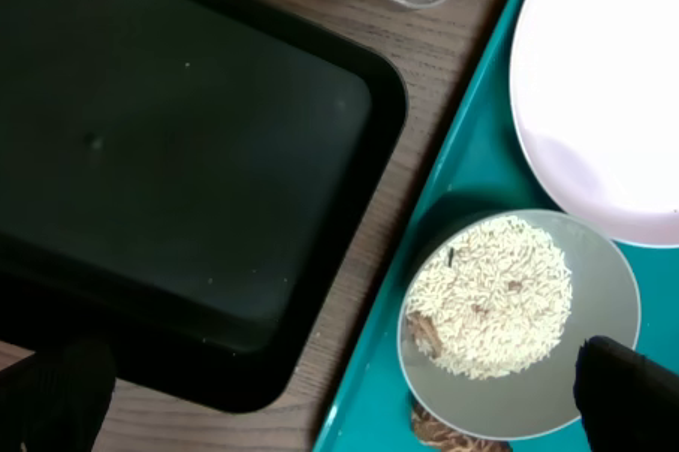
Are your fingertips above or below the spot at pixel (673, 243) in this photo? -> In the photo, the fingertips are below the spot at pixel (673, 243).
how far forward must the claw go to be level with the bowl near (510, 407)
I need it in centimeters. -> 10.8 cm ahead.
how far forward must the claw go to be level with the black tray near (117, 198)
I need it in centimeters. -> 15.0 cm ahead.
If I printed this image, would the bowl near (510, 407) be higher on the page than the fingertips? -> No.
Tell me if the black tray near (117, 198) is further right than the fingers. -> No.
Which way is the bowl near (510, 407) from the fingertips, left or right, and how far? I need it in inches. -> It comes to 3.5 in to the right.
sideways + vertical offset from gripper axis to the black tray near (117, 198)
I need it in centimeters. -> It's 11.8 cm to the left and 4.4 cm down.
